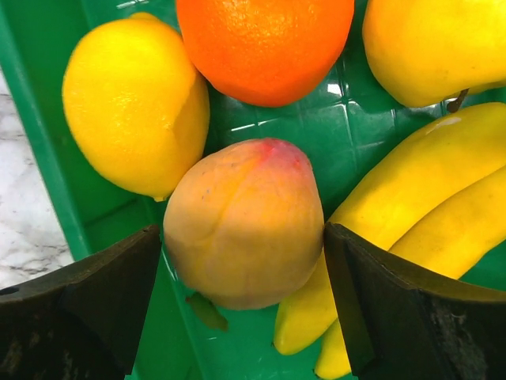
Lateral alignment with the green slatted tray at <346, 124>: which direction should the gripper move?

right

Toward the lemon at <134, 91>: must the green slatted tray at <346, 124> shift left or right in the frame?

left

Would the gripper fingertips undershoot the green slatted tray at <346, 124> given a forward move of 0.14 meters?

nope

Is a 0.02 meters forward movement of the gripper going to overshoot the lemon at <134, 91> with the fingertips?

nope

